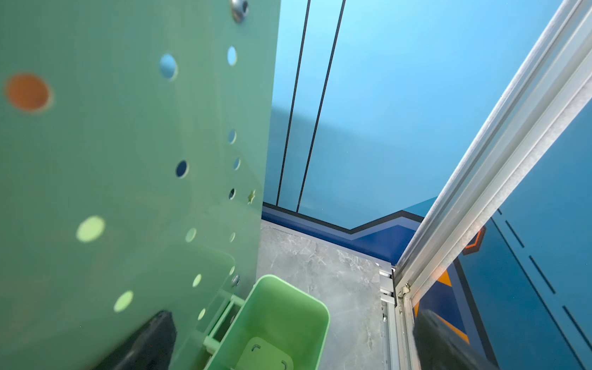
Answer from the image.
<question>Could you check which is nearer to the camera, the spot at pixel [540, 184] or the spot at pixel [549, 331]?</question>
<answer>The spot at pixel [549, 331]</answer>
